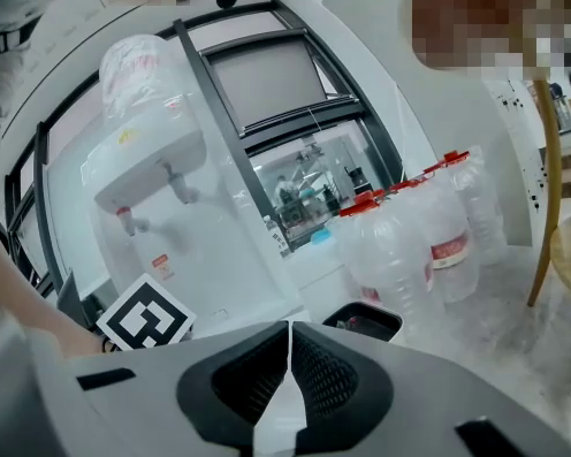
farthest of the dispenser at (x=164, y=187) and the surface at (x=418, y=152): the surface at (x=418, y=152)
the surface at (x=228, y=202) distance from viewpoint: 0.29m
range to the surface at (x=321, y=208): 1.19m
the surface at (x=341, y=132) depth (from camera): 1.18m
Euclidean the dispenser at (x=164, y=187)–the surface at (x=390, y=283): 0.60m
